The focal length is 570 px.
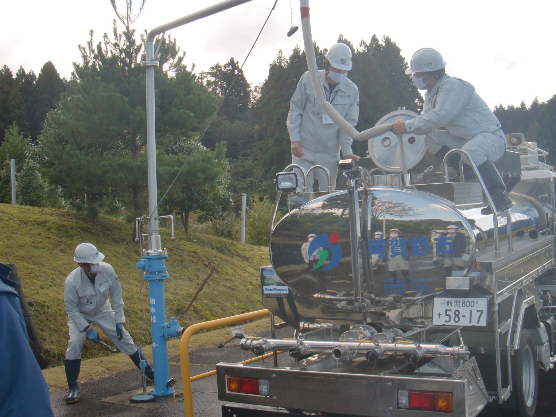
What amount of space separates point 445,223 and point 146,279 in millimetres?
3687

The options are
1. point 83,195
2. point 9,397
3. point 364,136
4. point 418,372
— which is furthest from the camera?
point 83,195

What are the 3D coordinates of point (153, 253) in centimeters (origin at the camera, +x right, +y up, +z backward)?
(-142, -51, -647)

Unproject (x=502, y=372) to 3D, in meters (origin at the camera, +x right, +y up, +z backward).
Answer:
(1.75, -1.28, -4.44)

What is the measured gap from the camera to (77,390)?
21.8 feet

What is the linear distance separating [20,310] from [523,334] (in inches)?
168

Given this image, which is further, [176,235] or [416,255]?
[176,235]

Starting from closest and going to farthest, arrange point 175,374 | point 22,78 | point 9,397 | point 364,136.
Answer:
point 9,397, point 364,136, point 175,374, point 22,78

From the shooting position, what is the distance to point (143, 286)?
12.7 metres

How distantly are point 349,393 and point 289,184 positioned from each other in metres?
1.97

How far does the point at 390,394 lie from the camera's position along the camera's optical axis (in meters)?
3.64

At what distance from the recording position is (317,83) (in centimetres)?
518

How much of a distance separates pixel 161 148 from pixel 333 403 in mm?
14080

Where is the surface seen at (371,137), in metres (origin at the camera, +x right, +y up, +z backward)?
(0.86, 0.66, -5.28)

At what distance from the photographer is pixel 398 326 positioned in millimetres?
4336

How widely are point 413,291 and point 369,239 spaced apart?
1.61ft

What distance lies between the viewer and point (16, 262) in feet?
38.3

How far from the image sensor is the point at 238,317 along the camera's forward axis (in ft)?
19.0

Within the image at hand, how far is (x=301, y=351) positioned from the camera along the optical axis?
416 cm

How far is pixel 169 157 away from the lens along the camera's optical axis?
15566 mm

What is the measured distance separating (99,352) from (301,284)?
248 inches

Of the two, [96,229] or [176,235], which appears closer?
[96,229]

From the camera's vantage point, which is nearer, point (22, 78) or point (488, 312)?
point (488, 312)
